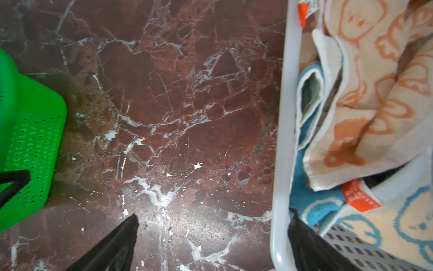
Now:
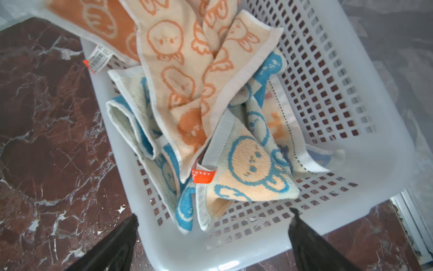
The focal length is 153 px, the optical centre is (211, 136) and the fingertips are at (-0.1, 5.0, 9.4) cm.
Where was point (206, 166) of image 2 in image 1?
[376, 196]
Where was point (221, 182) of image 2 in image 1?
[370, 216]
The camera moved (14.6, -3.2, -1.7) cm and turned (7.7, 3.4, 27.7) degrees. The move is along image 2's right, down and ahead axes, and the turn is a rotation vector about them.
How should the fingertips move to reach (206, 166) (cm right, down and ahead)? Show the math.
Match in image 1: (376, 196)
Lens distortion: small
With the camera's turn undone = (376, 196) rotated by (-7.7, -3.4, -27.7) degrees = (374, 135)
Parallax in x = 374 - 206 = 168 px
Pixels from centre = 374 - 211 = 163 px
Depth = (focal length · move right - pixels from centre · move ahead) / parallax = (153 · 14.6 - 163 · (-1.7)) / 168 = (2233.8 - (-277.1)) / 168 = 2510.9 / 168 = 14.9 cm
Right of the camera = (x - centre x) · depth / focal length = (206 - 211) · 14.9 / 153 = -0.5 cm
Down from the camera = (y - centre y) · depth / focal length = (166 - 136) · 14.9 / 153 = 2.9 cm
Offset = (right, down, depth) - fingertips = (-0.5, 2.9, 14.9) - (-0.1, 5.0, 9.4) = (-0.4, -2.1, 5.5) cm
Between the fingers? no
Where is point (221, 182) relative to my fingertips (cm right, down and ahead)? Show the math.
Match in image 1: (370, 216)
Lens distortion: small
With the camera's turn undone = (370, 216) rotated by (-7.7, -3.4, -27.7) degrees = (381, 155)
Parallax in x = 381 - 221 = 160 px
Pixels from centre = 381 - 211 = 170 px
Depth = (focal length · move right - pixels from centre · move ahead) / parallax = (153 · 14.6 - 170 · (-1.7)) / 160 = (2233.8 - (-289)) / 160 = 2522.8 / 160 = 15.8 cm
Right of the camera ≈ 1.1 cm
Down from the camera ≈ 4.5 cm
Offset = (right, down, depth) - fingertips = (1.1, 4.5, 15.8) - (-0.1, 5.0, 9.4) = (1.2, -0.5, 6.4) cm
Between the fingers? no
